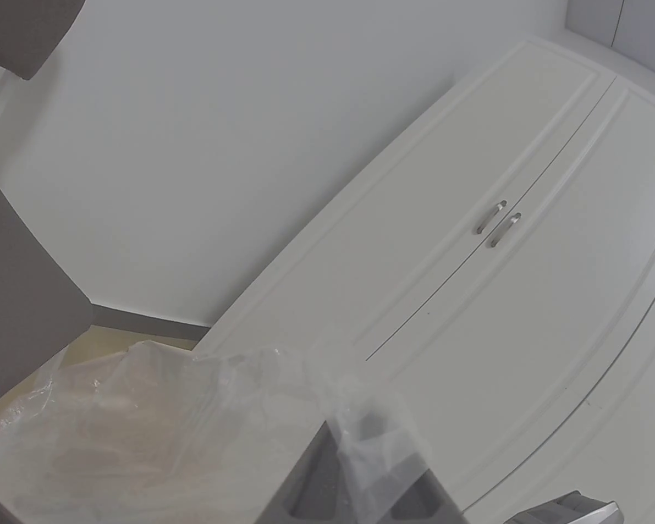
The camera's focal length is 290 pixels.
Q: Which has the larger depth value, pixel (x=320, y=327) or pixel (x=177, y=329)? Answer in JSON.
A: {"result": "pixel (x=177, y=329)"}
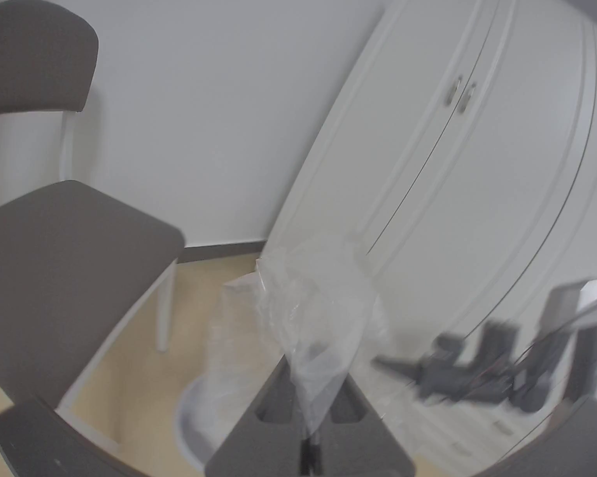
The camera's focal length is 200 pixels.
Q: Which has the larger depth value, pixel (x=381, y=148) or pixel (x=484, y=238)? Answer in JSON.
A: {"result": "pixel (x=381, y=148)"}
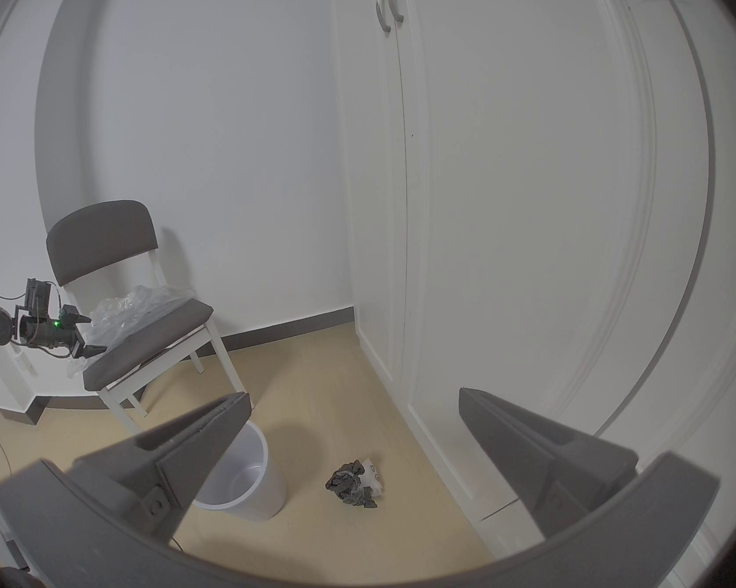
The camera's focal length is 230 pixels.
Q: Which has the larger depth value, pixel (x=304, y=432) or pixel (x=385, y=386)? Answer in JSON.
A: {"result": "pixel (x=385, y=386)"}
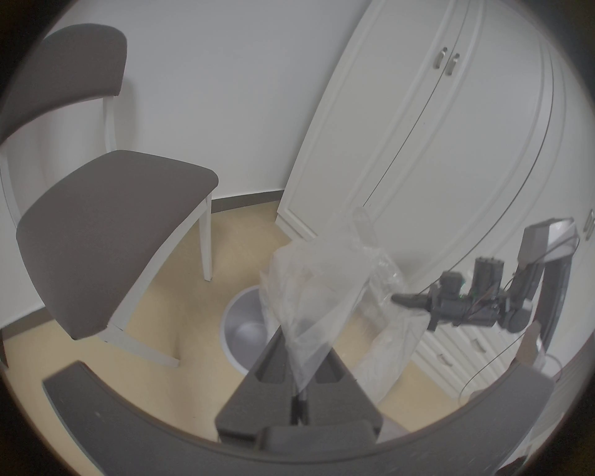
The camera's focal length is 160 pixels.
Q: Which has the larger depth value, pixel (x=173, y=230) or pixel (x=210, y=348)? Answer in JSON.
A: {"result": "pixel (x=210, y=348)"}
